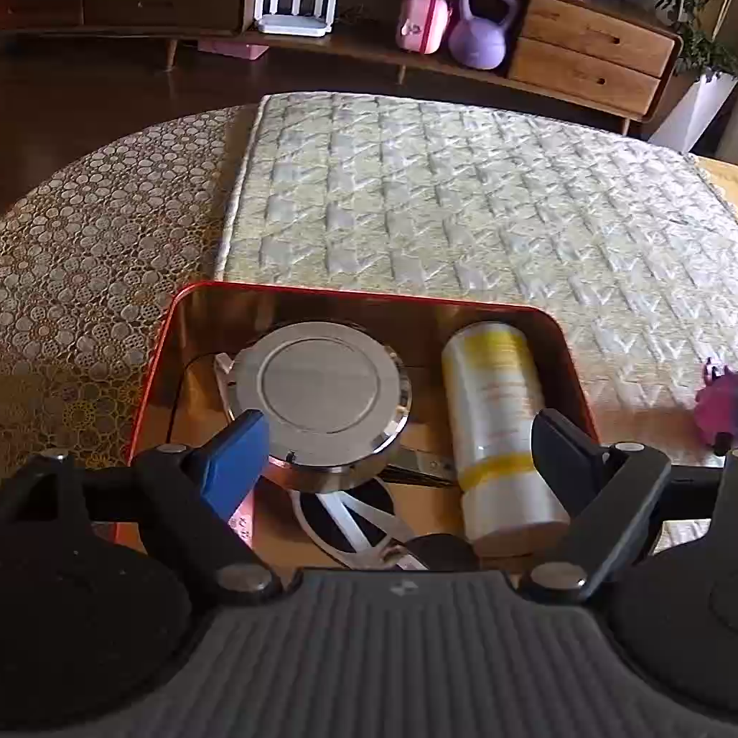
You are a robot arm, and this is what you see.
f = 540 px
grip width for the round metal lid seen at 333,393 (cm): 7.2
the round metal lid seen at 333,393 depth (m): 0.210
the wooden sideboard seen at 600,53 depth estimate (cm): 145.5
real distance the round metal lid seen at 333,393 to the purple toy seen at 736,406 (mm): 225
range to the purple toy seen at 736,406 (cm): 25.9
